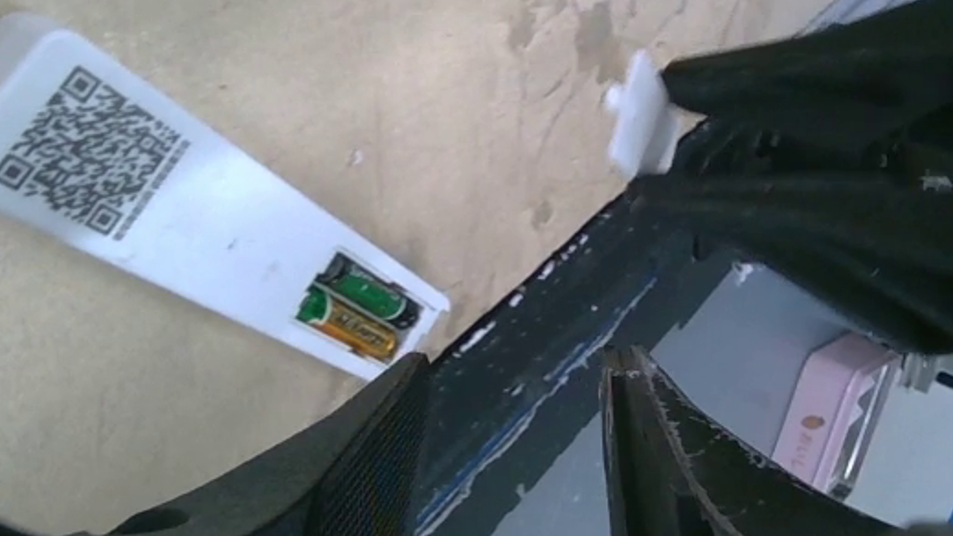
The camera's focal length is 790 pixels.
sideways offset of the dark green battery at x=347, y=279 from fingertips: left 54 mm
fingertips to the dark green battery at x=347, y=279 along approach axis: 56 mm
